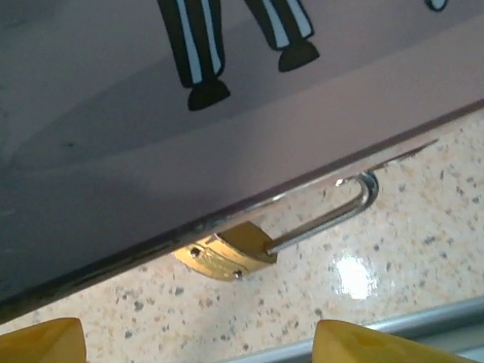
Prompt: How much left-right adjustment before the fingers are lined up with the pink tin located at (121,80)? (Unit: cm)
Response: 1.2 to the left

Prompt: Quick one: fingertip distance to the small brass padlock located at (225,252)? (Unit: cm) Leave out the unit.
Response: 5.3

